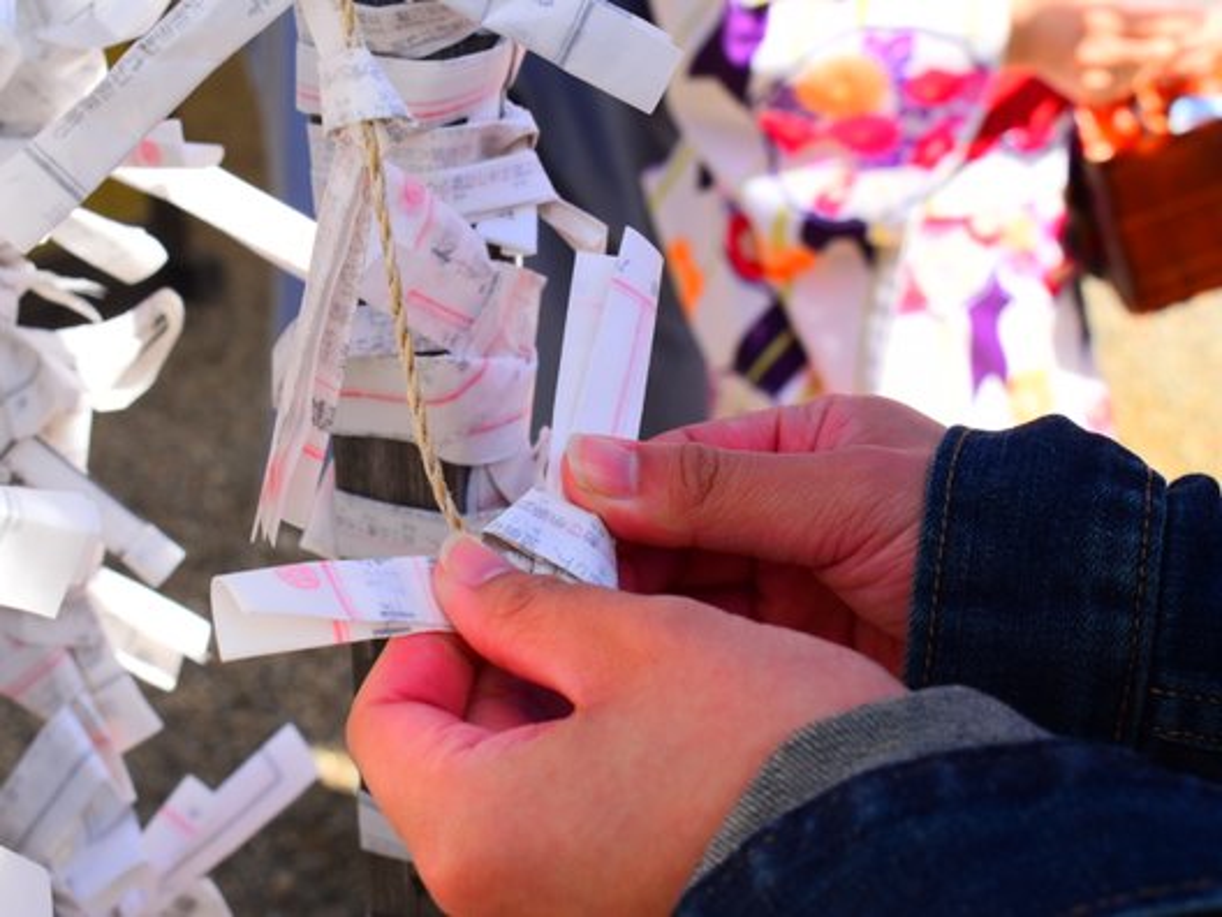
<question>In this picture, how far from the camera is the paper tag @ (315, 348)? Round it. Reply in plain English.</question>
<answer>Roughly 28in.</answer>
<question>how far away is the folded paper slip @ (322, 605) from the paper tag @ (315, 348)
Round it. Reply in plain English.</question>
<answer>Roughly 3in.</answer>
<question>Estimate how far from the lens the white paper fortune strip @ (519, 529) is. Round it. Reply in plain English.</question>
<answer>The depth is 28in.</answer>
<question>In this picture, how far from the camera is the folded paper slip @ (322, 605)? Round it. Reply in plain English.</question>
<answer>Around 27in.</answer>
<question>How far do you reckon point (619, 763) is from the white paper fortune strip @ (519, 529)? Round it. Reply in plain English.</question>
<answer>The distance is about 4in.</answer>
